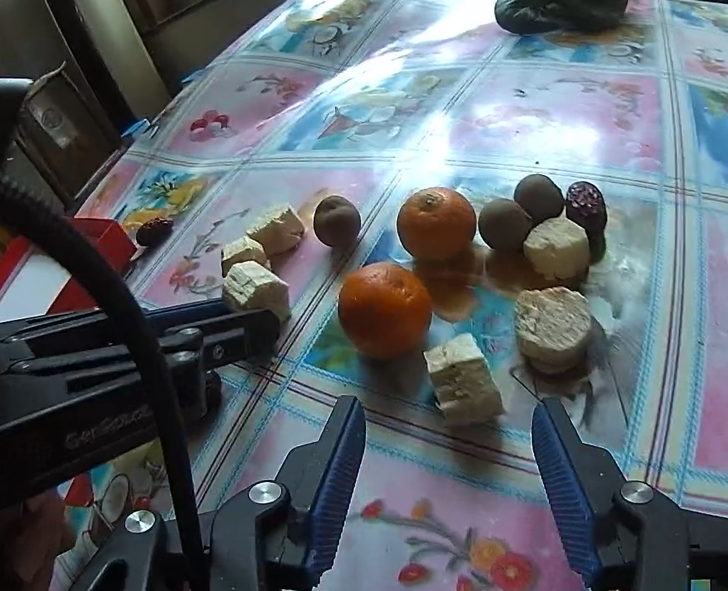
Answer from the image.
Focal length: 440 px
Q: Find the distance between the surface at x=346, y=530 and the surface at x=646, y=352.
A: Roughly 12.0 cm.
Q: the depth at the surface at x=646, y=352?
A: 12.8 cm from the camera.
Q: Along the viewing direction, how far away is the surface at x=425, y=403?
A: The surface at x=425, y=403 sits about 14.9 cm away.
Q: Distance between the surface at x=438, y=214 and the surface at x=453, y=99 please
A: The distance is about 15.6 cm.
